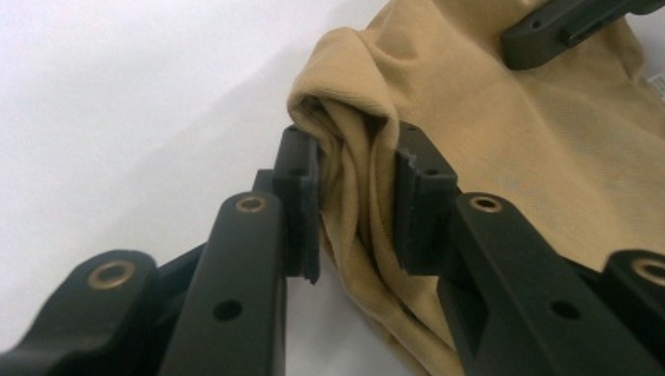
Operator: Which has more distance from the camera: the cloth seen at (490, 152) or the spot at (172, 181)?
Robot: cloth seen at (490, 152)
Operator: Range to the spot at (37, 338) in cm?
Robot: 4.7
Operator: depth of the spot at (274, 330)
Measure in cm.
Robot: 4.9
Operator: What depth does the camera see the spot at (350, 276) at in cm?
Robot: 9.8
Operator: From the camera, how far is the spot at (326, 79) in cm?
Robot: 9.0
